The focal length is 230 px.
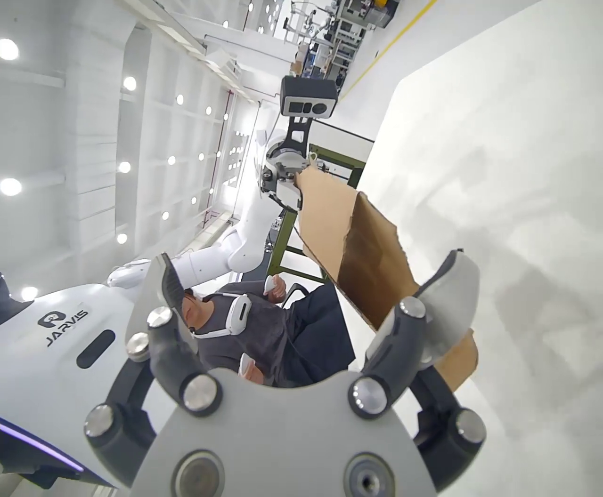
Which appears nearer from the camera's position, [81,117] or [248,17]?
[81,117]

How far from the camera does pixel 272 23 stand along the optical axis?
18.503 feet

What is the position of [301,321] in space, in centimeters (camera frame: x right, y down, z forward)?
(3.3, 36.0, 96.2)

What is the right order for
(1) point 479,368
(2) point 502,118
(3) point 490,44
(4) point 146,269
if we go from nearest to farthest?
(1) point 479,368 < (2) point 502,118 < (3) point 490,44 < (4) point 146,269

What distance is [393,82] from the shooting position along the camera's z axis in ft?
7.572

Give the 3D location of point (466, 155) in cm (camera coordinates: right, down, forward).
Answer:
(24.0, -11.4, 29.4)

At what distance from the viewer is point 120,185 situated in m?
4.826

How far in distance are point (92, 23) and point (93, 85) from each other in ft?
3.097

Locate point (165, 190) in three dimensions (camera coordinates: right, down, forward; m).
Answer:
(-3.402, -1.251, 5.923)

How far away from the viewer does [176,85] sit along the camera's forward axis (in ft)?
16.930

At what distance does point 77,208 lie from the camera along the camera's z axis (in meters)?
3.983

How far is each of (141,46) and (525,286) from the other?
6.263 m

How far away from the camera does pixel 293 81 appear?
10.19 inches

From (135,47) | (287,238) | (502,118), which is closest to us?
(502,118)

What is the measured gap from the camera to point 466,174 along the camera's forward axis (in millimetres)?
287

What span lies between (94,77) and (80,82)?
26.7cm

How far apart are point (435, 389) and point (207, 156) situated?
25.956ft

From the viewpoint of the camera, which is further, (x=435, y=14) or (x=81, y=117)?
(x=81, y=117)

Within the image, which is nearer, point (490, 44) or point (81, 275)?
point (490, 44)

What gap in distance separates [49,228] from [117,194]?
4.842 feet

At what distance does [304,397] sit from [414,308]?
0.150 ft

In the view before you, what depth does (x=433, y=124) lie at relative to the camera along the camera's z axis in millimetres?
388

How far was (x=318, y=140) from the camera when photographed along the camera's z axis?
68.43 inches
